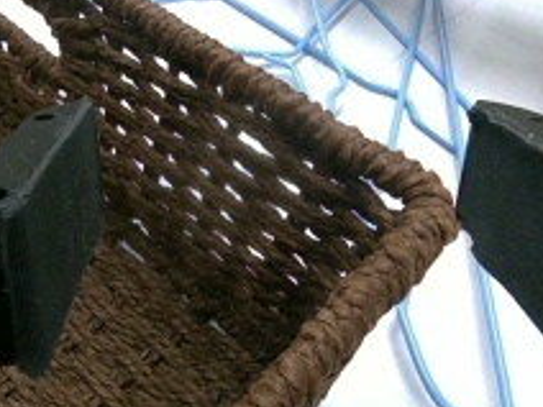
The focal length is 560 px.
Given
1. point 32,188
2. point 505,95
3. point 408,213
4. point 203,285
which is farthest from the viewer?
point 505,95

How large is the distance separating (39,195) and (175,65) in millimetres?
90

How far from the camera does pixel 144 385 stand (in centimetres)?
20.2

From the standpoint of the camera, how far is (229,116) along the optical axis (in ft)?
0.51

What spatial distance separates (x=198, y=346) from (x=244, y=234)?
0.207 feet

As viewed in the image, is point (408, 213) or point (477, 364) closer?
point (408, 213)

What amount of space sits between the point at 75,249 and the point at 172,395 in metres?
0.12

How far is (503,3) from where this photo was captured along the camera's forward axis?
0.42 meters

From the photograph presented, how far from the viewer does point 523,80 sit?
0.36m

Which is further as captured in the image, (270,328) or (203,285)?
(203,285)

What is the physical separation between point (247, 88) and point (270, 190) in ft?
0.10

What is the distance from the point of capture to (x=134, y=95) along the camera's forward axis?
7.22 inches

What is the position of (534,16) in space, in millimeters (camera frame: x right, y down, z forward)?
(193, -138, 413)

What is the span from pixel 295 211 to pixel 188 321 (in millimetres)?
90

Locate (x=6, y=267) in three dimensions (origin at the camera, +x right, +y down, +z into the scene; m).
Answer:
(-0.036, 0.009, 0.074)

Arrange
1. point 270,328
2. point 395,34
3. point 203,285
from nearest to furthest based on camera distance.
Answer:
point 270,328 → point 203,285 → point 395,34

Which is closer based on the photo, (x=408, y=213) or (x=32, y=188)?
(x=32, y=188)

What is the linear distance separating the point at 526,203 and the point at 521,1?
39.4 cm

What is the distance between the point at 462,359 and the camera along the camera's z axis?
0.760ft

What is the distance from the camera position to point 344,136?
0.13 metres

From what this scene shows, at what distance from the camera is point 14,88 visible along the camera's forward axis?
238 mm

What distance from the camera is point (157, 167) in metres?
0.19

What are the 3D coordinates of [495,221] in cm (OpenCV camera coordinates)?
(4.0, 0.3, 10.2)
